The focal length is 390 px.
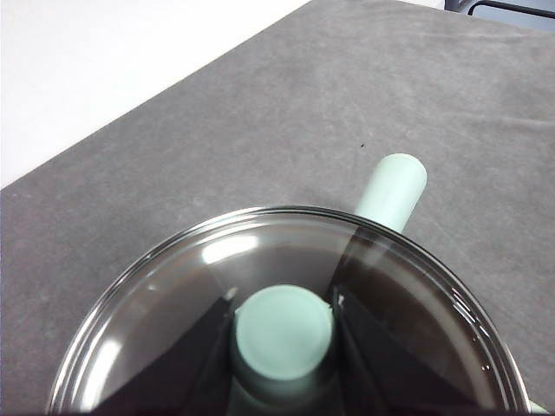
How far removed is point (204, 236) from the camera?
0.185 meters

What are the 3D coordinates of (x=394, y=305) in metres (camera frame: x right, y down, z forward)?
(0.047, 0.042, 0.168)

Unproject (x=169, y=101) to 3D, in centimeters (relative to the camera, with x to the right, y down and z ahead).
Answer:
(-15.1, -14.1, 52.3)

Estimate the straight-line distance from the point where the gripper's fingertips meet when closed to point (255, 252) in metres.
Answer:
0.068

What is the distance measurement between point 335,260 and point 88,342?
107 millimetres

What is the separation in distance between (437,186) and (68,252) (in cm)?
35.8

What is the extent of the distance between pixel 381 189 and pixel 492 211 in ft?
0.611

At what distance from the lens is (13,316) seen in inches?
12.82

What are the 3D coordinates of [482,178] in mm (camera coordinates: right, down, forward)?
(197, -29, 393)

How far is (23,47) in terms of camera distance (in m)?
0.391

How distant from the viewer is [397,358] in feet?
0.267

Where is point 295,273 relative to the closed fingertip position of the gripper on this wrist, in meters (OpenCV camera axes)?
(0.004, 0.001, 0.064)

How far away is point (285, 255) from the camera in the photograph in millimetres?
190

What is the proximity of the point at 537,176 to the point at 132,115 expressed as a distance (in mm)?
467

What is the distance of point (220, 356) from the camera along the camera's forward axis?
3.79 inches

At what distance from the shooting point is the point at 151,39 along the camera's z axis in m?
0.498

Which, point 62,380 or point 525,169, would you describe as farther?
point 525,169

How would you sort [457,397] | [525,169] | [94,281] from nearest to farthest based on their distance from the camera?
[457,397]
[94,281]
[525,169]

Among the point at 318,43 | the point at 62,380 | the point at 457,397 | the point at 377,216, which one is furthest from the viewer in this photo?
the point at 318,43

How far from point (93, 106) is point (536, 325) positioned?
0.500 metres

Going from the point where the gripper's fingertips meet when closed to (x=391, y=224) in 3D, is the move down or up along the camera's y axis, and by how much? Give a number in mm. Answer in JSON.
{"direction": "up", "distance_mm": 20}

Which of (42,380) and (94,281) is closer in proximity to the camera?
(42,380)

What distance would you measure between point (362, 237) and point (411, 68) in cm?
43.3

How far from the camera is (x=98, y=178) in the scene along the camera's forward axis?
0.430 meters

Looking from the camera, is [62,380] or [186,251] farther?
[186,251]

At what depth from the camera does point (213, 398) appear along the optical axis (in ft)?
0.309

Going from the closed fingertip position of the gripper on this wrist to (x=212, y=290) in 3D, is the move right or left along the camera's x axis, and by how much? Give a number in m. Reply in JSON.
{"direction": "left", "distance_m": 0.034}
